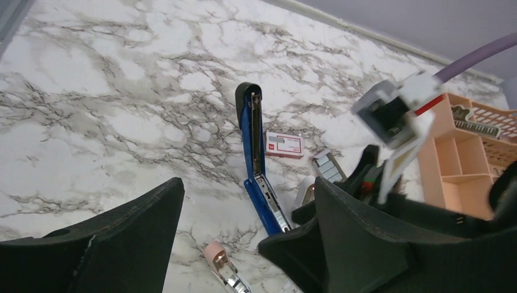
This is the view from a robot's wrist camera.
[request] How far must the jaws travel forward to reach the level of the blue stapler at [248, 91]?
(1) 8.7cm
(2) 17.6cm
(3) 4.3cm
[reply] 2
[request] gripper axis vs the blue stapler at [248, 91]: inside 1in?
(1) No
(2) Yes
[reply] 1
